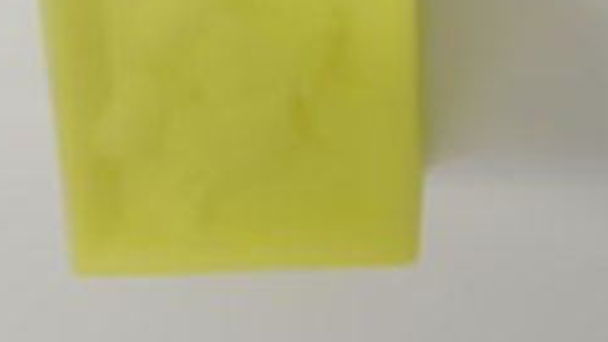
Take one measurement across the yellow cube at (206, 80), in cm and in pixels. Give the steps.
True size ≈ 5.4 cm
Opposite edges: (52, 85), (417, 74)
Size in pixels = √((417 - 52)² + (85 - 74)²) = 365 px
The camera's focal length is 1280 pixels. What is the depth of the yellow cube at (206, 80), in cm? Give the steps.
Distance = focal length × true size / size in pixels = 1280 × 5.4 / 365 = 18.9 cm
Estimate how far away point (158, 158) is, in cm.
19.4
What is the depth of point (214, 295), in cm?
25.7
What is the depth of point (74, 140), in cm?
19.3
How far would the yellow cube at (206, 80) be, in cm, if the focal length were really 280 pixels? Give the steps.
Distance = focal length × true size / size in pixels = 280 × 5.4 / 365 = 4.1 cm
